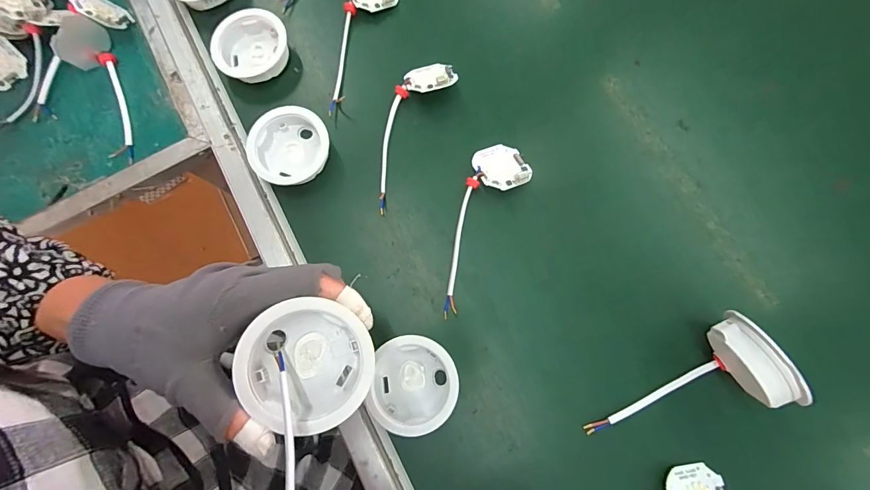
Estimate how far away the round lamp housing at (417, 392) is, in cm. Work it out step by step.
Edges: (411, 334), (411, 437)
Actual size ≈ 8.2 cm
Size in the image = 437 − 334 = 103 px
Focal length ≈ 400 px
Distance = focal length × actual size / size in the image = 400 × 8.2 / 103 = 31.8 cm
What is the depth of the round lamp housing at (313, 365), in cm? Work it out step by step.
Edges: (231, 366), (375, 366)
Actual size ≈ 8.4 cm
Size in the image = 375 − 231 = 144 px
Distance = focal length × actual size / size in the image = 400 × 8.4 / 144 = 23.3 cm
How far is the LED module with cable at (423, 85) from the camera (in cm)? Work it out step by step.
Edges: (457, 73), (379, 211)
Actual size ≈ 14.6 cm
Size in the image = √((457 − 379)² + (211 − 73)²) = 159 px
Distance = focal length × actual size / size in the image = 400 × 14.6 / 159 = 36.7 cm
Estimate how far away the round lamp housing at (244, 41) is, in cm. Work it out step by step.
Edges: (209, 47), (288, 47)
Actual size ≈ 7.8 cm
Size in the image = 288 − 209 = 79 px
Distance = focal length × actual size / size in the image = 400 × 7.8 / 79 = 39.5 cm
